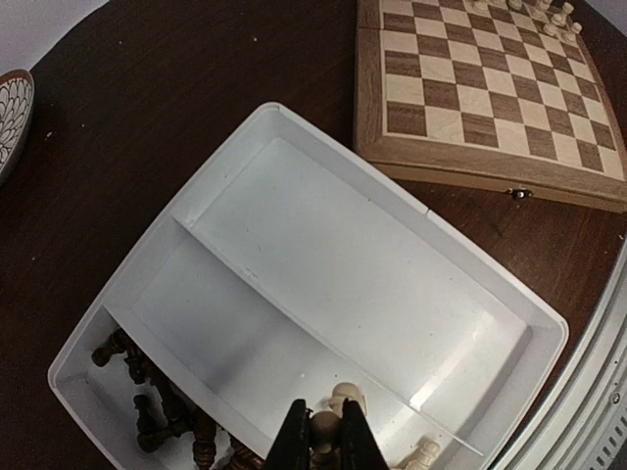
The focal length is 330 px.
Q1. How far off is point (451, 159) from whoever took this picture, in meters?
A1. That's 0.224 m.

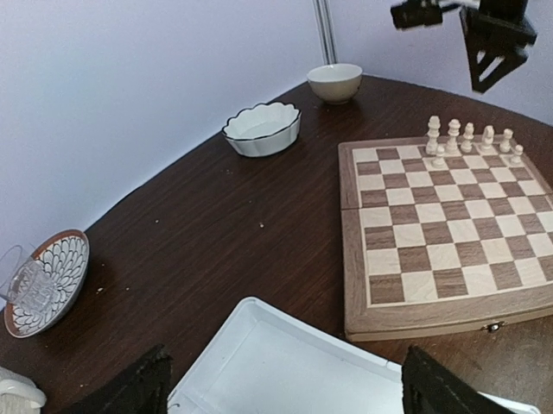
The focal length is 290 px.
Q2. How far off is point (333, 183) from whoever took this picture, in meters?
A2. That's 0.397 m.

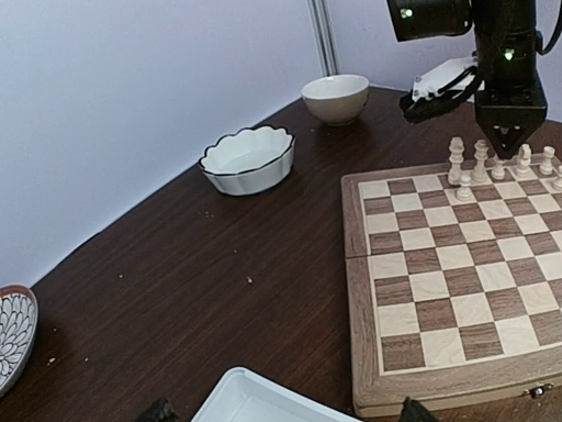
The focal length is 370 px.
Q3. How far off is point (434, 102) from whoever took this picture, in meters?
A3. That's 0.324 m.

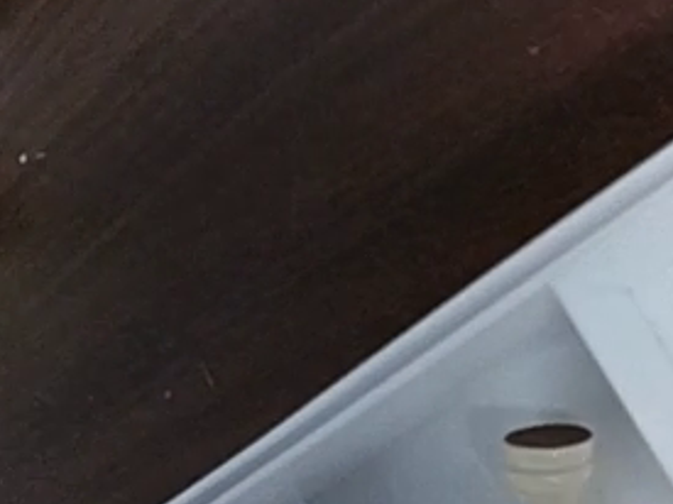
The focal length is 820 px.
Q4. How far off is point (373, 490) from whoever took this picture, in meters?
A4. That's 0.157 m.

